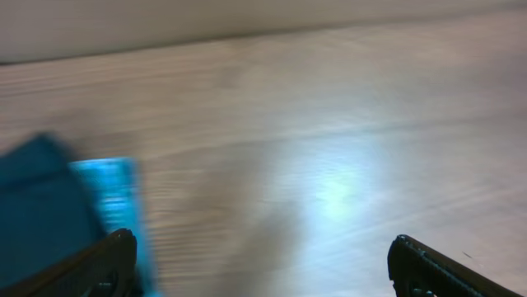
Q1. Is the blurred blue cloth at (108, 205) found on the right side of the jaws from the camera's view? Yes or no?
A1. No

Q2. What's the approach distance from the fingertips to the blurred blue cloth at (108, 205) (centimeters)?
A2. Around 19 cm to go.

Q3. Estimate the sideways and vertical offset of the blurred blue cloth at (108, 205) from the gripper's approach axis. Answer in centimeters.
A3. Shift 19 cm to the left and 13 cm down.

